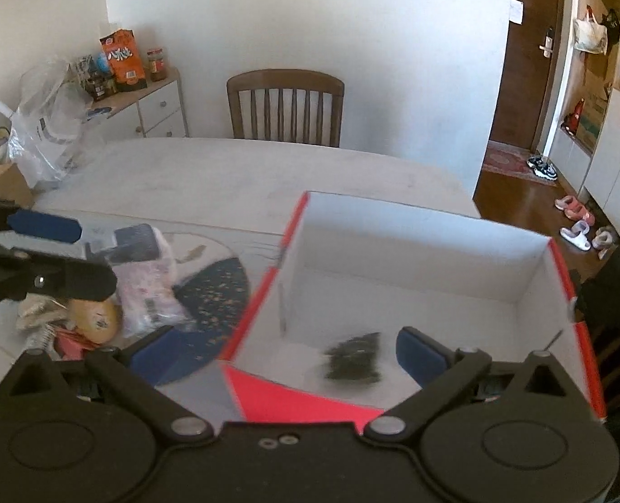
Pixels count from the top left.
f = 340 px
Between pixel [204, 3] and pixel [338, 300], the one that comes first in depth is pixel [338, 300].
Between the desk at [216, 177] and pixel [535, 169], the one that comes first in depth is the desk at [216, 177].
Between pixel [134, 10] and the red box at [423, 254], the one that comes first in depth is the red box at [423, 254].
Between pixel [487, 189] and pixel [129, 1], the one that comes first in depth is pixel [129, 1].
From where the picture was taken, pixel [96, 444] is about 4 cm away.
